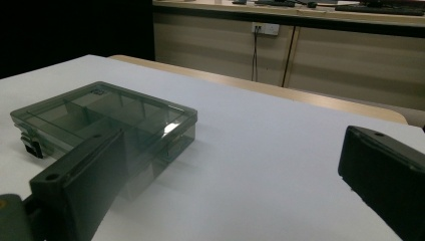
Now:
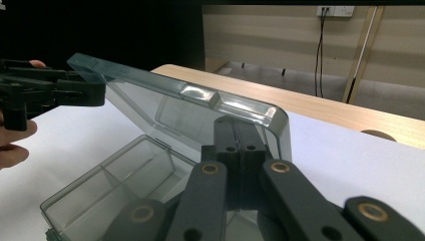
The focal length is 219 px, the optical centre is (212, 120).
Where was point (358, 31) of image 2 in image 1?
[282, 47]
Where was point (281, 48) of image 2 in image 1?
[223, 58]
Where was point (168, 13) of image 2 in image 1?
[120, 16]
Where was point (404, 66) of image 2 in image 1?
[315, 77]
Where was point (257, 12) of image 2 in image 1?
[202, 25]
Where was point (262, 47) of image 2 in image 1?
[207, 56]
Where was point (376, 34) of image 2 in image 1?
[295, 51]
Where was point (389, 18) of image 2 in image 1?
[303, 39]
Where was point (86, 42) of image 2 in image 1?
[32, 31]
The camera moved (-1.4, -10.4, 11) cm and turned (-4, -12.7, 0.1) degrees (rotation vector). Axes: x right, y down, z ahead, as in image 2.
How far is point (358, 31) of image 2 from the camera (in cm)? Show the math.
In image 1: (282, 47)
Lens distortion: small
Without the rotation = (282, 47) rotated by (4, 12.7, -0.1) degrees = (343, 20)
Parallax in x = 343 − 358 = -15 px
Pixels from centre = 343 − 212 = 131 px
Depth = (focal length × move right − pixels from centre × move ahead) ÷ parallax = (219 × (-1.4) − 131 × 11) ÷ (-15) = (-306.6 − 1441) ÷ (-15) = -1747.6 ÷ (-15) = 116.5 cm
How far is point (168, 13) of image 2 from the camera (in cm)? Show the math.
In image 1: (120, 16)
Lens distortion: small
Without the rotation = (120, 16) rotated by (4, 12.7, -0.1) degrees = (171, 4)
Parallax in y = 4 − 13 = -9 px, too small to triangulate
Depth by eye ≈ 108.1 cm
